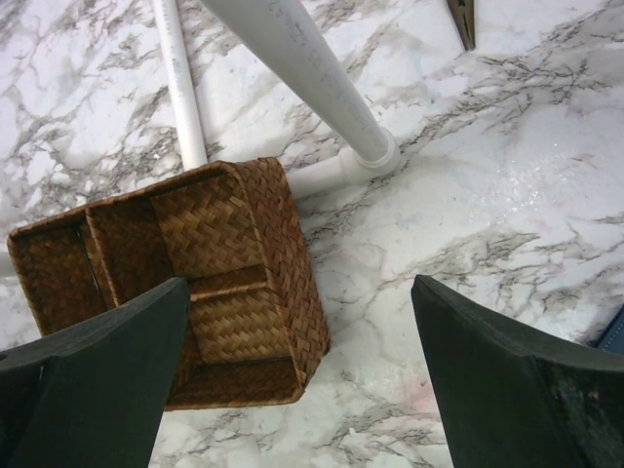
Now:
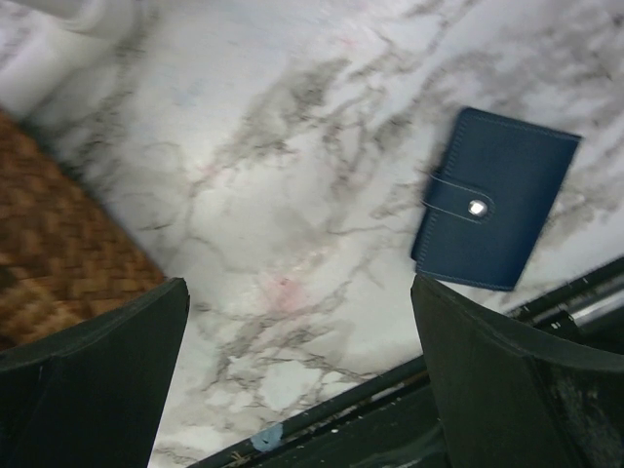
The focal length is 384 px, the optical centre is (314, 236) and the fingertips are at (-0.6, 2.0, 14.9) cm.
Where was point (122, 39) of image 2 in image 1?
[382, 175]
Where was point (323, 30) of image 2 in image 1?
[525, 211]
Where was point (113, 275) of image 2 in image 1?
[310, 324]
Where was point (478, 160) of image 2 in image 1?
out of view
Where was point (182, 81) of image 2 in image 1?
[407, 210]
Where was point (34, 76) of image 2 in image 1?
[318, 179]
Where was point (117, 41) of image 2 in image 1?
[379, 175]
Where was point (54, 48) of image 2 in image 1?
[340, 168]
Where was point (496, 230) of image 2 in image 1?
out of view
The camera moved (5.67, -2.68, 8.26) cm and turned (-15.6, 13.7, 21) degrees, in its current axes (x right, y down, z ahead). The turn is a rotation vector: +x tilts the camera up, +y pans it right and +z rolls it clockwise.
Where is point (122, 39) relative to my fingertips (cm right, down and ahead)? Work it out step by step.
Match in image 1: (382, 175)
Lens distortion: small
Corrected for the turn = (382, 175) rotated by (15.6, -13.7, -21) degrees = (244, 57)
Parallax in x = 244 - 122 = 122 px
Pixels from centre = 244 - 314 = -70 px
Depth = (focal length * move right - pixels from centre * move ahead) / parallax = (384 * 5.67 - (-70) * 8.26) / 122 = (2177.28 - (-578.2)) / 122 = 2755.48 / 122 = 22.6 cm
Right of the camera ~ -11.5 cm
Down from the camera ~ -11.7 cm
From the fingertips = (right, down, depth) - fingertips = (-11.5, -11.7, 22.6) - (-0.6, 2.0, 14.9) = (-10.9, -13.7, 7.7) cm
Would the fingertips close on that exact spot? no
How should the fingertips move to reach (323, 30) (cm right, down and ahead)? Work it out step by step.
Match in image 1: (525, 211)
Lens distortion: small
Corrected for the turn = (525, 211) rotated by (15.6, -13.7, -21) degrees = (390, 52)
Parallax in x = 390 - 323 = 67 px
Pixels from centre = 390 - 314 = 76 px
Depth = (focal length * move right - pixels from centre * move ahead) / parallax = (384 * 5.67 - 76 * 8.26) / 67 = (2177.28 - 627.76) / 67 = 1549.52 / 67 = 23.1 cm
Right of the camera = (x - centre x) * depth / focal length = (323 - 314) * 23.1 / 384 = 0.5 cm
Down from the camera = (y - centre y) * depth / focal length = (30 - 236) * 23.1 / 384 = -12.4 cm
From the fingertips = (right, down, depth) - fingertips = (0.5, -12.4, 23.1) - (-0.6, 2.0, 14.9) = (1.1, -14.4, 8.2) cm
Would the fingertips close on that exact spot? no
